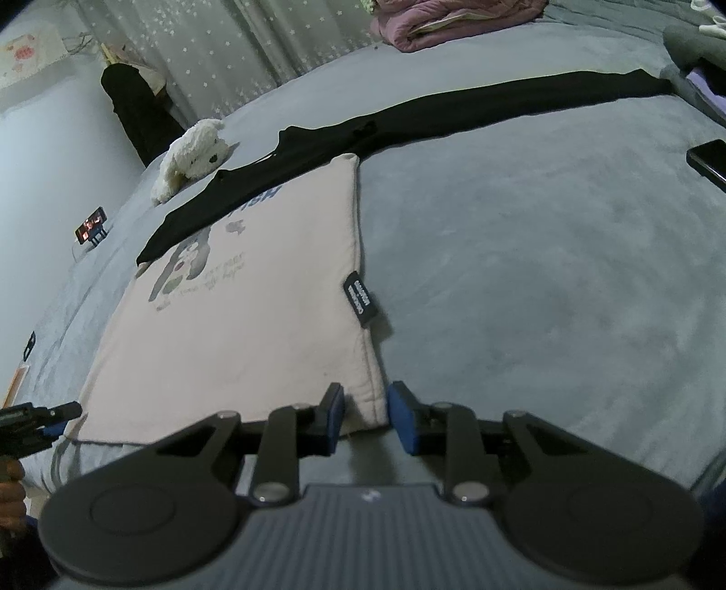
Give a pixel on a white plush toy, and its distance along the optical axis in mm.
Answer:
(195, 154), 615 mm

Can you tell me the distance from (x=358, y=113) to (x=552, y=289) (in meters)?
0.454

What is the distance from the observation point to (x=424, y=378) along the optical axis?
16.0cm

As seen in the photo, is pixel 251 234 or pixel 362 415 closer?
pixel 362 415

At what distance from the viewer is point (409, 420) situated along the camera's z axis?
0.099m

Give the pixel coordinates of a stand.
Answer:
(97, 237)

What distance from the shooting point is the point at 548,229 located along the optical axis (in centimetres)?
18.3

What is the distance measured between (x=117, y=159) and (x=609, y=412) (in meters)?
2.912

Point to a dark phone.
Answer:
(710,157)

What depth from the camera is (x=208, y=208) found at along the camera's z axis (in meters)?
0.429

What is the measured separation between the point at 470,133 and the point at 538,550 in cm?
34.1

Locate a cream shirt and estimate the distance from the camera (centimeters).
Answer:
(254, 327), 23.2 centimeters

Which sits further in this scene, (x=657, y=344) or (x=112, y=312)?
(x=112, y=312)

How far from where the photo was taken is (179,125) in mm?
2136

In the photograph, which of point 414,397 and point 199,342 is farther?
point 199,342

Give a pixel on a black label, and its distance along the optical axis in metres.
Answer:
(360, 297), 0.193 metres

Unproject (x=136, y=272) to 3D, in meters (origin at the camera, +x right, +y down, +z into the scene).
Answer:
(-0.359, -0.063, 0.428)

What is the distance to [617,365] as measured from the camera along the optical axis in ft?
0.394

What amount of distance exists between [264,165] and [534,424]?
47.3 cm

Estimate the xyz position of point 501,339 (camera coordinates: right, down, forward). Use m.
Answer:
(0.063, 0.012, 0.155)

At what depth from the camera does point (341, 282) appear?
21.7cm

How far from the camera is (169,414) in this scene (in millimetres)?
214
